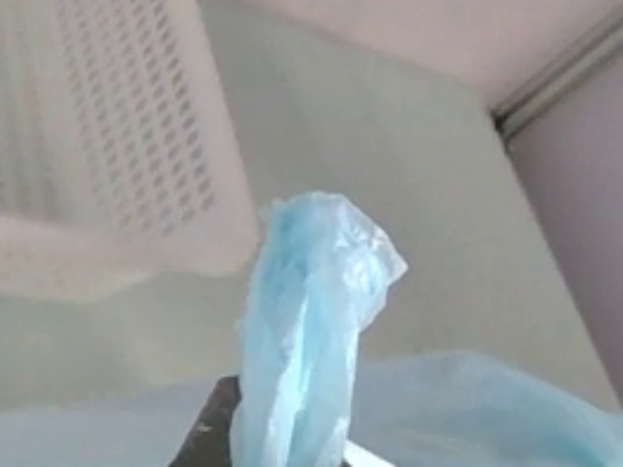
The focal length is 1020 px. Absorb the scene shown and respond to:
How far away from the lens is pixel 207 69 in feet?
1.827

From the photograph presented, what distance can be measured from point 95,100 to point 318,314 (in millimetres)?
514

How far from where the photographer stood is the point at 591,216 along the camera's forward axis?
1006mm

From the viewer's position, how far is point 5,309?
1.673 feet

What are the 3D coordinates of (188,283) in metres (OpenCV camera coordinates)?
(-0.074, 0.030, 0.610)

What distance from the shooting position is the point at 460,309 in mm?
791

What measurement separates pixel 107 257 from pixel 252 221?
0.278 feet

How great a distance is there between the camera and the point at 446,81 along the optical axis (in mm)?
1002

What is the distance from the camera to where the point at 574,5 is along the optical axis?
0.973 metres

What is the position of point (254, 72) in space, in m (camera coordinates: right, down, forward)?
(-0.044, -0.123, 0.788)

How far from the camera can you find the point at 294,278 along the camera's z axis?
4.08 inches

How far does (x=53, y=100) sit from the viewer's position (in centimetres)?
60.7

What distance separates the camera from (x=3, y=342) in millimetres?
499

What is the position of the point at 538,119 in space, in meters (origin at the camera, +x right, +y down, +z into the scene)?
(0.233, -0.116, 1.066)
